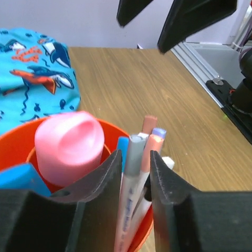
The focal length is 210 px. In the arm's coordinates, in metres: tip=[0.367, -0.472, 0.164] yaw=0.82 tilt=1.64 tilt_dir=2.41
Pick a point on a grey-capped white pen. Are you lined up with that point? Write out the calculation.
Grey-capped white pen: pixel (132, 152)
Where the gripper would land if it went straight down: (131, 167)
Error right in the image ≈ -0.002 m
Error up in the image ≈ 0.008 m
Image right, in the arm's axes = (cos(yaw), sin(yaw)) = (cos(0.82), sin(0.82)) = (0.682, 0.731)
Image up, in the arm's axes = (-sin(yaw), cos(yaw)) = (-0.731, 0.682)
Move = error right × image right + error up × image up = -0.002 × (0.682, 0.731) + 0.008 × (-0.731, 0.682) = (-0.007, 0.004) m
New position = tip + move = (0.367, -0.472) + (-0.007, 0.004) = (0.360, -0.468) m
Distance to move = √((-0.007)² + 0.004²) = 0.008 m
Lined up (within 0.02 m)? 0.008 < 0.02, so yes
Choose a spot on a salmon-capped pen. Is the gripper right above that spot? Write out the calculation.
Salmon-capped pen: pixel (153, 144)
Where the gripper would land if it went straight down: (131, 167)
Error right in the image ≈ 0.015 m
Error up in the image ≈ 0.015 m
Image right, in the arm's axes = (cos(yaw), sin(yaw)) = (cos(0.82), sin(0.82)) = (0.682, 0.731)
Image up, in the arm's axes = (-sin(yaw), cos(yaw)) = (-0.731, 0.682)
Move = error right × image right + error up × image up = 0.015 × (0.682, 0.731) + 0.015 × (-0.731, 0.682) = (-0.001, 0.021) m
New position = tip + move = (0.367, -0.472) + (-0.001, 0.021) = (0.366, -0.451) m
Distance to move = √((-0.001)² + 0.021²) = 0.021 m
Lined up (within 0.02 m)? 0.021 ≥ 0.02, so no
